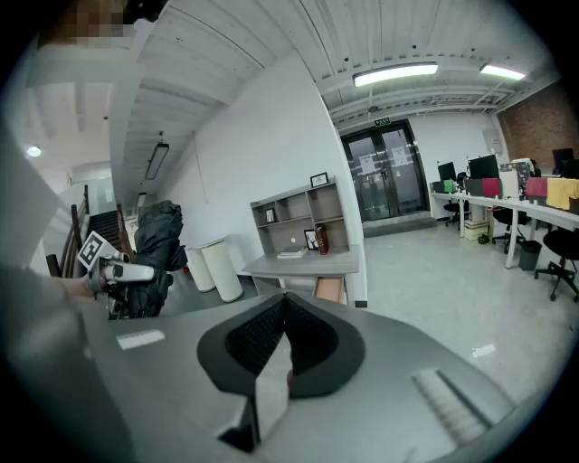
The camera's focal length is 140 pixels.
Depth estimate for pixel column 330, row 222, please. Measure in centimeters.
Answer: 120.6 cm
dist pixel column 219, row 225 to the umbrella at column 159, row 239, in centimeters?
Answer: 193.2 cm
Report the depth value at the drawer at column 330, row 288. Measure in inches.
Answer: 34.2 in
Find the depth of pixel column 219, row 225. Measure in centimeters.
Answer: 197.0 cm
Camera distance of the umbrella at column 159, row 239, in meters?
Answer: 0.204 m
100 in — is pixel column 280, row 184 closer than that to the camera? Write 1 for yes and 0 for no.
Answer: 1
